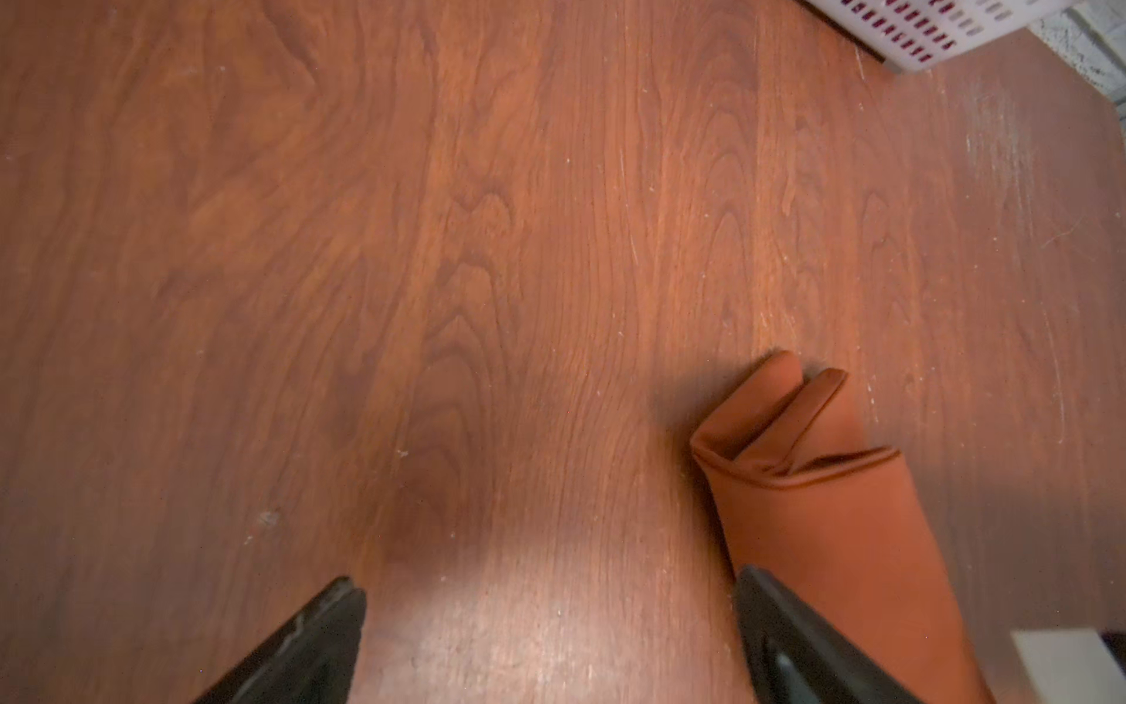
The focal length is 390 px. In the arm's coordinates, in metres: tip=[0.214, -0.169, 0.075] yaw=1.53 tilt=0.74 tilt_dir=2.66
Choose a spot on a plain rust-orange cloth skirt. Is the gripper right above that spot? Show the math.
Plain rust-orange cloth skirt: at (823, 518)
Going straight down, the gripper lands at: (494, 529)
Gap right in the picture ≈ 0.121 m
Gap up in the picture ≈ 0.004 m
Picture right, in the arm's axes = (cos(yaw), sin(yaw)) = (cos(1.53), sin(1.53)) = (0.041, 0.999)
Picture up, in the arm's axes = (-sin(yaw), cos(yaw)) = (-0.999, 0.041)
Move = gap right × picture right + gap up × picture up = 0.121 × (0.041, 0.999) + 0.004 × (-0.999, 0.041) = (0.001, 0.121) m
Target = tip + move = (0.214, -0.169) + (0.001, 0.121) = (0.215, -0.048) m
Distance to move = √(0.001² + 0.121²) = 0.121 m
Lined up (within 0.02 m)? 0.121 ≥ 0.02, so no
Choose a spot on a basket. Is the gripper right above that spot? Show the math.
Basket: at (925, 30)
Going straight down, the gripper lands at: (494, 529)
Gap right in the picture ≈ 0.287 m
Gap up in the picture ≈ 0.296 m
Picture right, in the arm's axes = (cos(yaw), sin(yaw)) = (cos(1.53), sin(1.53)) = (0.041, 0.999)
Picture up, in the arm's axes = (-sin(yaw), cos(yaw)) = (-0.999, 0.041)
Move = gap right × picture right + gap up × picture up = 0.287 × (0.041, 0.999) + 0.296 × (-0.999, 0.041) = (-0.284, 0.299) m
Target = tip + move = (0.214, -0.169) + (-0.284, 0.299) = (-0.070, 0.130) m
Distance to move = √((-0.284)² + 0.299²) = 0.412 m
Lined up (within 0.02 m)? 0.412 ≥ 0.02, so no
